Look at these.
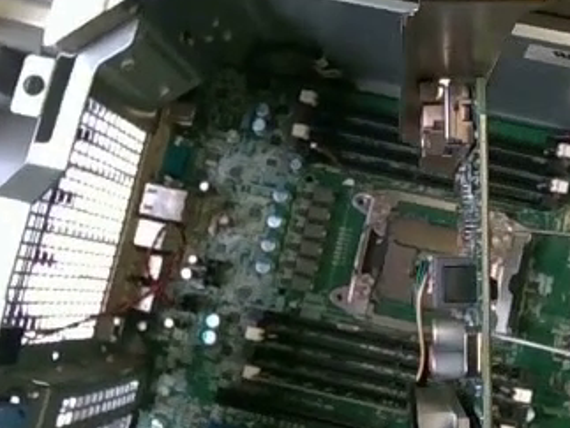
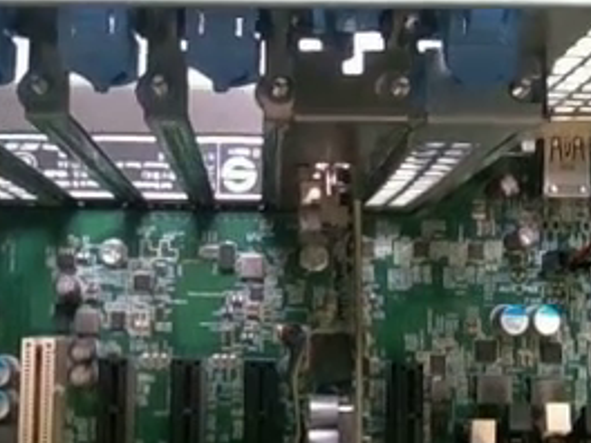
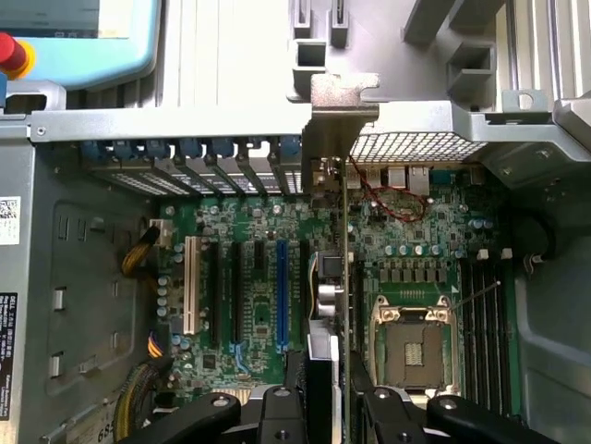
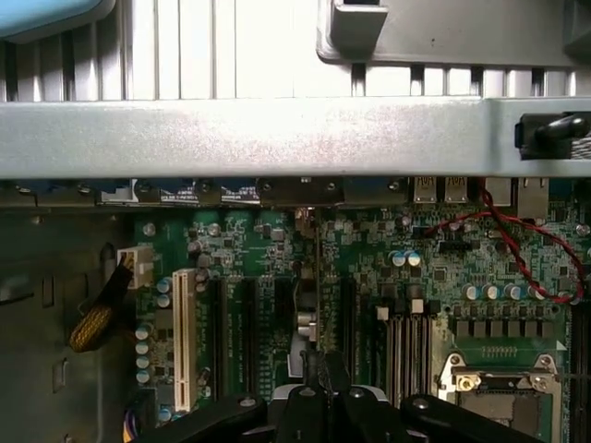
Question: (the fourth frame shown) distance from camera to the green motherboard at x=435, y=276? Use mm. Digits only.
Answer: 227

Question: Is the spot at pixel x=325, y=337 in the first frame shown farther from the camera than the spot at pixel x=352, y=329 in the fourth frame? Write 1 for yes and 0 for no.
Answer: 1

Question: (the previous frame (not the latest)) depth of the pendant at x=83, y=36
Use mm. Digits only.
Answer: 341

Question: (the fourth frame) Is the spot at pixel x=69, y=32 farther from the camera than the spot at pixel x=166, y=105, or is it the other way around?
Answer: spot at pixel x=69, y=32

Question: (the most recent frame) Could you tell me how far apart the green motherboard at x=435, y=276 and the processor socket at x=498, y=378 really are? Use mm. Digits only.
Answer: 76

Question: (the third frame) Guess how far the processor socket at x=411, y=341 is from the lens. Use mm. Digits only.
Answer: 319

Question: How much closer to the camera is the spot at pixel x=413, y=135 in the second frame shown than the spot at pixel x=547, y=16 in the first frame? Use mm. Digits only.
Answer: 82

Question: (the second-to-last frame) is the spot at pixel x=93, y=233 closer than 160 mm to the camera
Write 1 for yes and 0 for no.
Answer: 0

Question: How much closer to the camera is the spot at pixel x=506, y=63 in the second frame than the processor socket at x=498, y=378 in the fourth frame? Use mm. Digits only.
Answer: 85

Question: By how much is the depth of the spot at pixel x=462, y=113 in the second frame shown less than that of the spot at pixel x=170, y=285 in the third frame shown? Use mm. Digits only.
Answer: 182

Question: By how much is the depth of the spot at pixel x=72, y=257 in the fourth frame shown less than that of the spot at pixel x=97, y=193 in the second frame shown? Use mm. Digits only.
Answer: 61

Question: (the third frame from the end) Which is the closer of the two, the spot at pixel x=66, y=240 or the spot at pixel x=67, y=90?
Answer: spot at pixel x=67, y=90

